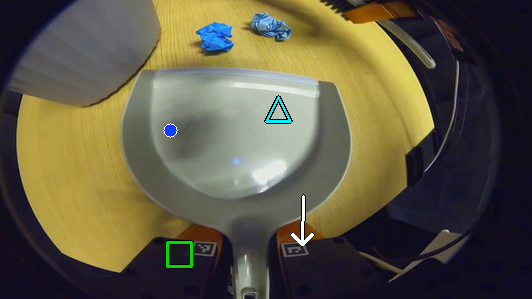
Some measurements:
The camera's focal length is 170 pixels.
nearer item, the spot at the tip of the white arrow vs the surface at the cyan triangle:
the spot at the tip of the white arrow
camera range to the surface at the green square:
5.9 cm
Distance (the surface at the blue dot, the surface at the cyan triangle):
9.8 cm
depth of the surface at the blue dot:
12.7 cm
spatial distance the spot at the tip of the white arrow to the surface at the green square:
6.4 cm
